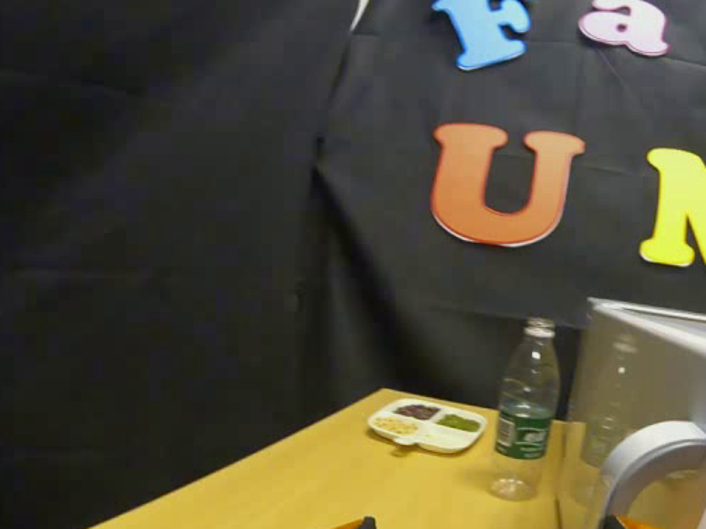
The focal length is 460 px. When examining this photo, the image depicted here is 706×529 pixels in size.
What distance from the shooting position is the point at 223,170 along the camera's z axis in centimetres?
78.7

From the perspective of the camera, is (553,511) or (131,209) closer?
(553,511)

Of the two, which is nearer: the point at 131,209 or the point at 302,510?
the point at 302,510

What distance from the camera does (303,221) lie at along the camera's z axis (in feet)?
2.97

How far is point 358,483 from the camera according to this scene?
1.343 ft

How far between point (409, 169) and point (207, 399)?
2.066ft

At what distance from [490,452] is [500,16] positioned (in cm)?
107.7

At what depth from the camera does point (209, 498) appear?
13.72 inches

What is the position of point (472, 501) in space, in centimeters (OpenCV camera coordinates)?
(10.4, 26.5, 37.5)

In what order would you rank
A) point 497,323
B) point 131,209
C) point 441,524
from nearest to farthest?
point 441,524
point 131,209
point 497,323

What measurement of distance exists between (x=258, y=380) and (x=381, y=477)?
463 mm

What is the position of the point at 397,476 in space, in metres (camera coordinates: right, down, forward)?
(0.035, 0.253, 0.429)

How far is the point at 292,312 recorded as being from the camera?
2.925 ft

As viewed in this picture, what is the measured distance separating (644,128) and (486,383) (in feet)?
2.28

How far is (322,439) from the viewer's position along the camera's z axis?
51.5 cm

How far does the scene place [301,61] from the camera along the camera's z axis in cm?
87.1

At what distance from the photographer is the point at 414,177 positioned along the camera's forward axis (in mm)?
891

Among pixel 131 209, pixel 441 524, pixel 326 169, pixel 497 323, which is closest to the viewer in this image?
pixel 441 524

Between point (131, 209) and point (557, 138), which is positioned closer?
point (131, 209)

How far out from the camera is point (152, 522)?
293 mm

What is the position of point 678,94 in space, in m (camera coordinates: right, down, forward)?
(0.660, -0.470, 0.739)

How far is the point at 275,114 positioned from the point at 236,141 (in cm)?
10.7

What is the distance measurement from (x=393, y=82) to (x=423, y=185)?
300mm
